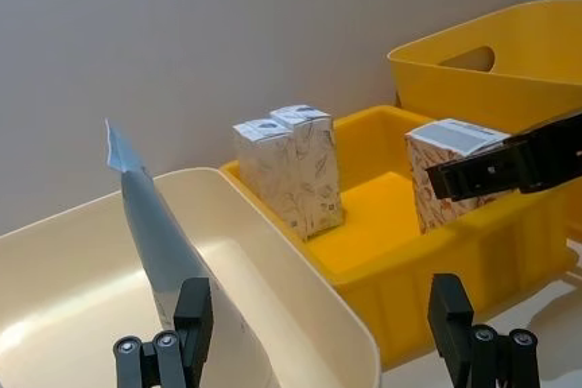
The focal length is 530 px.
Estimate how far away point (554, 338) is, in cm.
29.7
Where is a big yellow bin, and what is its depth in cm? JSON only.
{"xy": [534, 84], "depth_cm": 33.2}
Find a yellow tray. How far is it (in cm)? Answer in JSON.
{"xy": [507, 247], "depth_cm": 31.1}
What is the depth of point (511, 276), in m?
0.32
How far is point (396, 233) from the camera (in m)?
0.43
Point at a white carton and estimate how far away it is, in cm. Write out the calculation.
Position in the image: (311, 125)
Edge pixels: (298, 106), (333, 226)
Apparent size = √((333 - 298)² + (226 - 106)²) = 125 px
True size ≈ 10.6 cm
Depth = focal length · true size / apparent size = 530 · 10.6 / 125 = 44.9 cm
